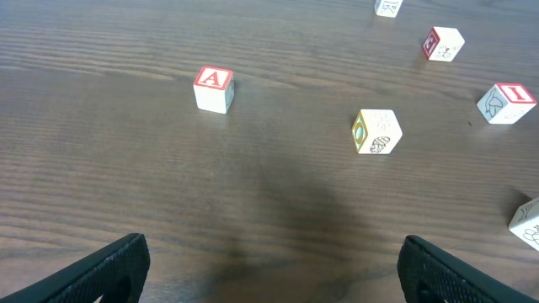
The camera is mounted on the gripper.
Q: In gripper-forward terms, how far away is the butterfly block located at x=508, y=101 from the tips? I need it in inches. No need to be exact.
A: around 8in
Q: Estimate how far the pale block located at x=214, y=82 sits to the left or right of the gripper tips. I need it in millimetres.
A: 53mm left
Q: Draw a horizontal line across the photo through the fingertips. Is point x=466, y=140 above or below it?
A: above
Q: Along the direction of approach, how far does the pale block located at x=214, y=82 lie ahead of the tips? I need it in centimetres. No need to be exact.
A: around 18cm
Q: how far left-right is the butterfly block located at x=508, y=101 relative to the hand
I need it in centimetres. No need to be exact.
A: 23cm right
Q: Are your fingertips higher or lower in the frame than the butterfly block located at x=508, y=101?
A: lower
